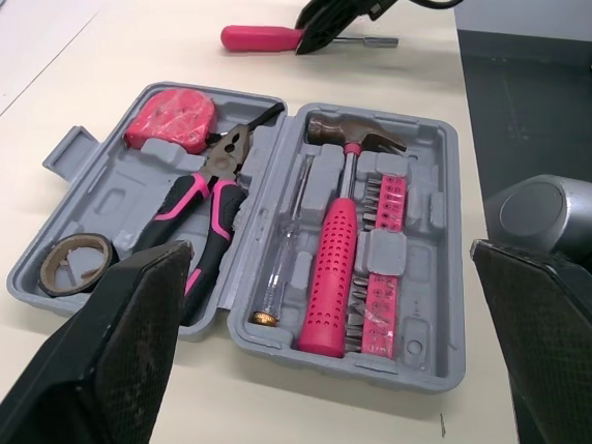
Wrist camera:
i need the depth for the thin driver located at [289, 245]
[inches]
9.7
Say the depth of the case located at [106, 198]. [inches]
10.7
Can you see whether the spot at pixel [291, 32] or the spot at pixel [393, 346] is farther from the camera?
spot at pixel [291, 32]
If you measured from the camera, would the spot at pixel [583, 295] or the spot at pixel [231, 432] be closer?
spot at pixel [583, 295]
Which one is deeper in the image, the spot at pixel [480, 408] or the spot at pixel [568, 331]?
spot at pixel [480, 408]
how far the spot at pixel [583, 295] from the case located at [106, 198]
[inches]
10.7
